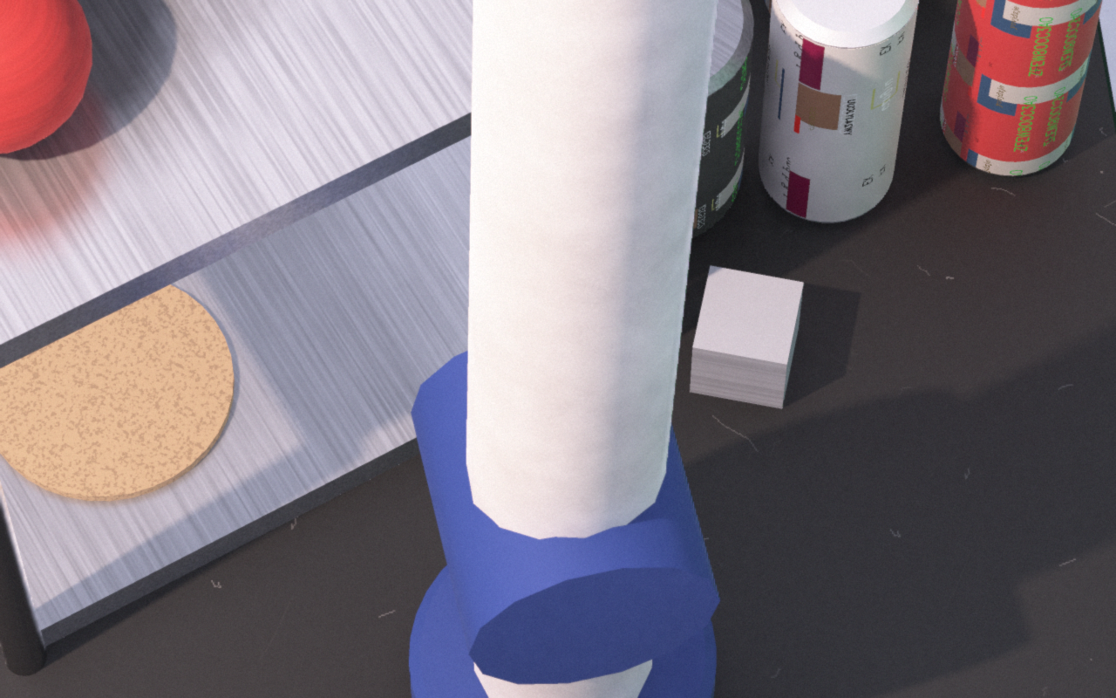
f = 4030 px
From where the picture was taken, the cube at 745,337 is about 150 centimetres away.
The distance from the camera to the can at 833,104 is 149 centimetres.
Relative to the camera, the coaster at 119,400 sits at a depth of 151 centimetres.
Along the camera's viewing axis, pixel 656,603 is 131 centimetres out.
